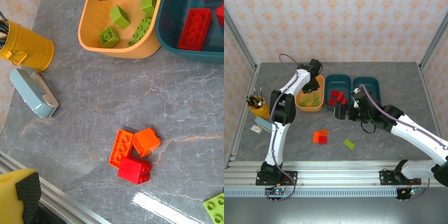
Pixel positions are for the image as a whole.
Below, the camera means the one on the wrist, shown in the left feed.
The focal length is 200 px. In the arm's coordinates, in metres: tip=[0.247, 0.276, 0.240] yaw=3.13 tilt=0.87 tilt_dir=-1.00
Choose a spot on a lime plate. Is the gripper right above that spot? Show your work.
Lime plate: at (220, 210)
Going straight down, the gripper lands at: (220, 161)
Gap right in the image ≈ -0.004 m
Gap up in the image ≈ -0.061 m
Image right, in the arm's axes = (cos(yaw), sin(yaw)) = (cos(3.13), sin(3.13)) = (-1.000, 0.012)
Image up, in the arm's axes = (-sin(yaw), cos(yaw)) = (-0.012, -1.000)
Move = gap right × image right + gap up × image up = -0.004 × (-1.000, 0.012) + (-0.061) × (-0.012, -1.000) = (0.005, 0.061) m
Target = tip + move = (0.247, 0.276) + (0.005, 0.061) = (0.252, 0.337) m
Length of the move = √(0.005² + 0.061²) = 0.061 m
Lined up (within 0.02 m)? 0.061 ≥ 0.02, so no
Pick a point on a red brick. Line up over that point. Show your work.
Red brick: at (135, 170)
Going straight down, the gripper lands at: (220, 161)
Gap right in the image ≈ -0.116 m
Gap up in the image ≈ -0.015 m
Image right, in the arm's axes = (cos(yaw), sin(yaw)) = (cos(3.13), sin(3.13)) = (-1.000, 0.012)
Image up, in the arm's axes = (-sin(yaw), cos(yaw)) = (-0.012, -1.000)
Move = gap right × image right + gap up × image up = -0.116 × (-1.000, 0.012) + (-0.015) × (-0.012, -1.000) = (0.116, 0.014) m
Target = tip + move = (0.247, 0.276) + (0.116, 0.014) = (0.363, 0.290) m
Length of the move = √(0.116² + 0.014²) = 0.117 m
Lined up to begin with (within 0.02 m)? 0.117 ≥ 0.02, so no
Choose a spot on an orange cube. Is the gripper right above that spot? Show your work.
Orange cube: at (146, 141)
Going straight down, the gripper lands at: (220, 161)
Gap right in the image ≈ -0.099 m
Gap up in the image ≈ 0.028 m
Image right, in the arm's axes = (cos(yaw), sin(yaw)) = (cos(3.13), sin(3.13)) = (-1.000, 0.012)
Image up, in the arm's axes = (-sin(yaw), cos(yaw)) = (-0.012, -1.000)
Move = gap right × image right + gap up × image up = -0.099 × (-1.000, 0.012) + 0.028 × (-0.012, -1.000) = (0.099, -0.029) m
Target = tip + move = (0.247, 0.276) + (0.099, -0.029) = (0.346, 0.247) m
Length of the move = √(0.099² + (-0.029)²) = 0.103 m
Lined up (within 0.02 m)? 0.103 ≥ 0.02, so no
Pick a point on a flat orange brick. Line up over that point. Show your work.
Flat orange brick: at (121, 148)
Going straight down, the gripper lands at: (220, 161)
Gap right in the image ≈ -0.157 m
Gap up in the image ≈ 0.019 m
Image right, in the arm's axes = (cos(yaw), sin(yaw)) = (cos(3.13), sin(3.13)) = (-1.000, 0.012)
Image up, in the arm's axes = (-sin(yaw), cos(yaw)) = (-0.012, -1.000)
Move = gap right × image right + gap up × image up = -0.157 × (-1.000, 0.012) + 0.019 × (-0.012, -1.000) = (0.157, -0.021) m
Target = tip + move = (0.247, 0.276) + (0.157, -0.021) = (0.404, 0.255) m
Length of the move = √(0.157² + (-0.021)²) = 0.158 m
Lined up to begin with (within 0.02 m)? 0.158 ≥ 0.02, so no
